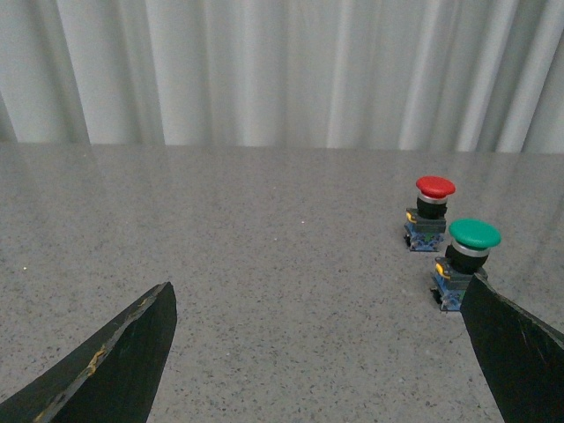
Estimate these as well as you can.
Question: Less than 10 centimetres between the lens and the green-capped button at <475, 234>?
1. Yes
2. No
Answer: 2

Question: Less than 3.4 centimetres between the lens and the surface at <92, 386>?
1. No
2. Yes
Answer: 1

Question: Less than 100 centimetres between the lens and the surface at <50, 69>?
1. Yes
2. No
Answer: 1

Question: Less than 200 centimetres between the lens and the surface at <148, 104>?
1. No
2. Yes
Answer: 2

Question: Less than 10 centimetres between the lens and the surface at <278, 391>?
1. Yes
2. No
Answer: 2

